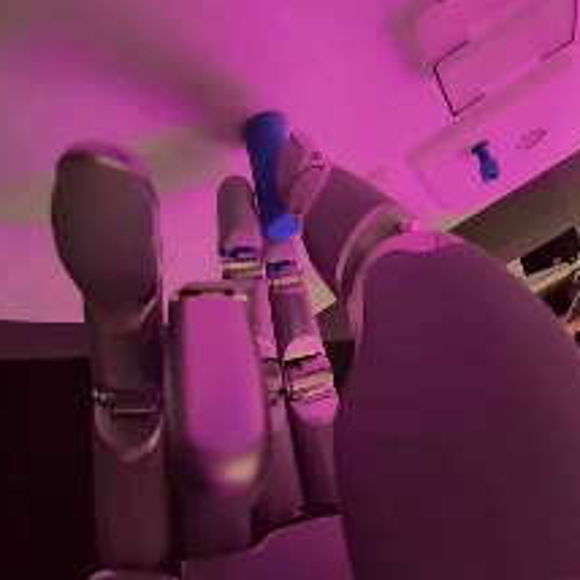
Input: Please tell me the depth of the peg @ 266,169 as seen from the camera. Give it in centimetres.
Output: Around 12.9 centimetres.
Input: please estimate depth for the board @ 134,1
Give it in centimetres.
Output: Around 9.0 centimetres.
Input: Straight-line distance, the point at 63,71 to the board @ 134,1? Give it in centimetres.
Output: Around 3.0 centimetres.
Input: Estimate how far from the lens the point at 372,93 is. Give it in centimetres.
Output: Around 15.2 centimetres.
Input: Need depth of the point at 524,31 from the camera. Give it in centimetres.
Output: Around 11.1 centimetres.
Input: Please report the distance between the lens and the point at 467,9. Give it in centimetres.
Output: Around 10.3 centimetres.
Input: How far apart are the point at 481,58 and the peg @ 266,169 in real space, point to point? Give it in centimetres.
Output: Around 9.4 centimetres.
